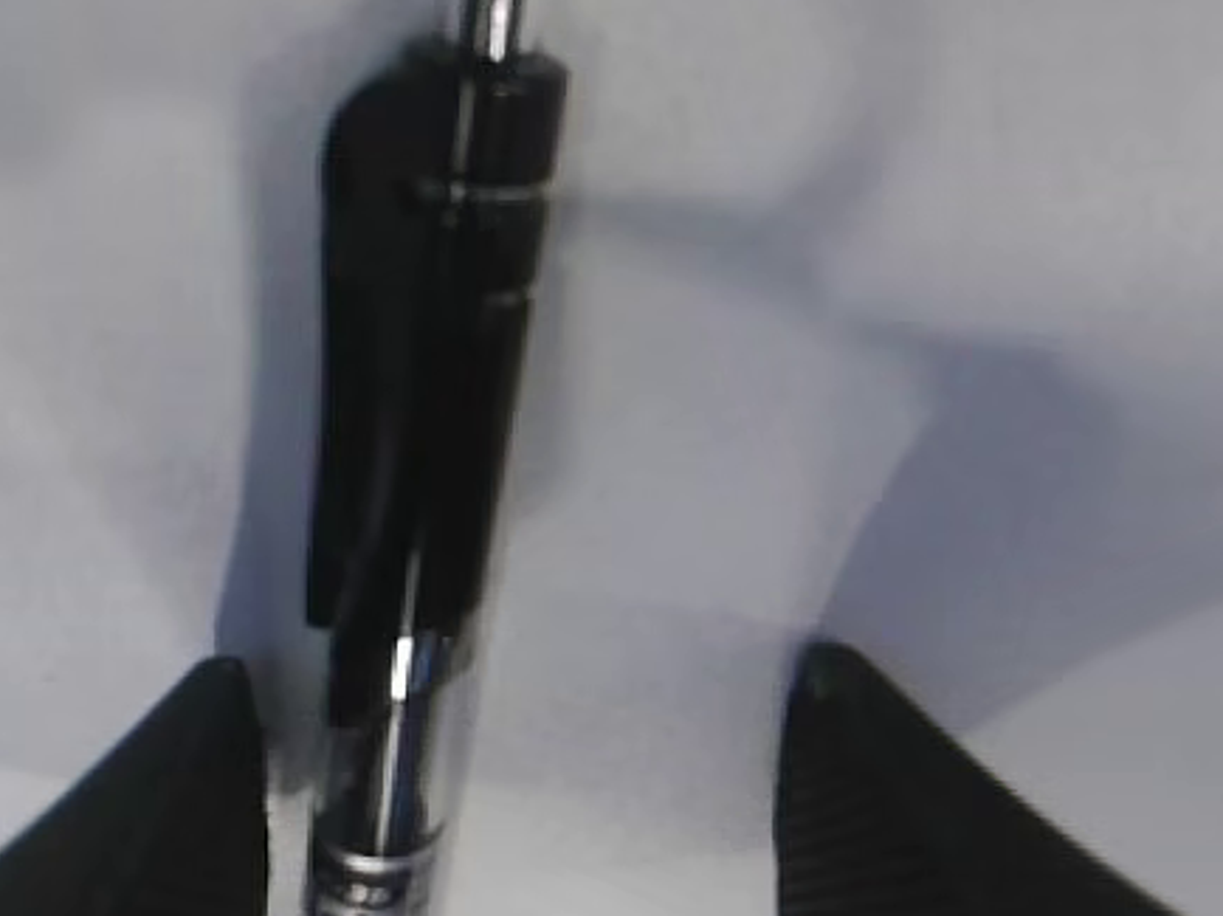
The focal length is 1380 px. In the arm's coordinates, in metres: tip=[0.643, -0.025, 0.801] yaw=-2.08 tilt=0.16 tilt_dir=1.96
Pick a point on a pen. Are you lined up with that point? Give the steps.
Pen: pixel (438, 159)
Where the gripper would land: (512, 693)
Offset right in the image ≈ -0.005 m
Offset up in the image ≈ 0.051 m
Image right, in the arm's axes = (cos(yaw), sin(yaw)) = (cos(-2.08), sin(-2.08)) = (-0.487, -0.873)
Image up, in the arm's axes = (-sin(yaw), cos(yaw)) = (0.873, -0.487)
Move = offset right * image right + offset up * image up = -0.005 * (-0.487, -0.873) + 0.051 * (0.873, -0.487) = (0.047, -0.020) m
New position = tip + move = (0.643, -0.025) + (0.047, -0.020) = (0.690, -0.045) m
Length of the move = sqrt(0.047^2 + (-0.020)^2) = 0.051 m
Lined up (within 0.02 m)? 0.051 >= 0.02, so no
